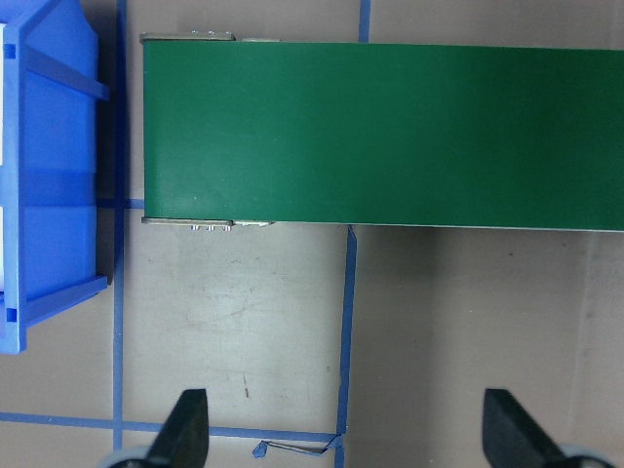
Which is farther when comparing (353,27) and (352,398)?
(352,398)

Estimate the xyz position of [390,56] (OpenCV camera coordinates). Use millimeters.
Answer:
(63, -150, 377)

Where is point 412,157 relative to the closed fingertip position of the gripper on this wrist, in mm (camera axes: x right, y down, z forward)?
(71, -124, 225)

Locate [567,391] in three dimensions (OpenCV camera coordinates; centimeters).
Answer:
(26.4, 16.2, 47.0)

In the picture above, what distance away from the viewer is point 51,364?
1.581ft

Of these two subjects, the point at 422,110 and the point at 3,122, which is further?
the point at 422,110

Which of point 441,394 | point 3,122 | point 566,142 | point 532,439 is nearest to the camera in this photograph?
point 532,439

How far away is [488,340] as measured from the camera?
46.7 cm

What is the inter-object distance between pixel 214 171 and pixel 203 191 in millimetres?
20

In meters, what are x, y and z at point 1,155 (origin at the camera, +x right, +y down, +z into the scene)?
(-0.226, -0.058, 0.324)

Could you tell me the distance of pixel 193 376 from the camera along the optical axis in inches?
18.86

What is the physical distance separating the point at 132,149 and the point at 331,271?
0.24 metres

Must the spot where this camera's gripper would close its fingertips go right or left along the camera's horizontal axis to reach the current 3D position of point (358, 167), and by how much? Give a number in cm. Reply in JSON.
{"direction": "right", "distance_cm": 2.5}

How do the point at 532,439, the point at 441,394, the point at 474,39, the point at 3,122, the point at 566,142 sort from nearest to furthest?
the point at 532,439 → the point at 3,122 → the point at 566,142 → the point at 474,39 → the point at 441,394

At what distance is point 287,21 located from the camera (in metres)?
0.44

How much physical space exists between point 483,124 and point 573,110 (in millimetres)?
76

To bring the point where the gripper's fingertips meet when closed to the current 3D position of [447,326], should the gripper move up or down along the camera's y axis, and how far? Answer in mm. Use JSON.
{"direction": "down", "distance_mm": 36}

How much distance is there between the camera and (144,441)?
1.596 feet

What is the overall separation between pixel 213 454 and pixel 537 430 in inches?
17.46

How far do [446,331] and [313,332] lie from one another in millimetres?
137

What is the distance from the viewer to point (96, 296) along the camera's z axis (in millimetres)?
474

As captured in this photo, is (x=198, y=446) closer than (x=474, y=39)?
Yes

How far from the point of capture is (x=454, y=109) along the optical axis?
381 mm

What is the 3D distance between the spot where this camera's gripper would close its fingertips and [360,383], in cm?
33.1

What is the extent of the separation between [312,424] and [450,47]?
389 millimetres

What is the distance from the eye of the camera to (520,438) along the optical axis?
0.12m

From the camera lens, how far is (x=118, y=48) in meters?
0.45
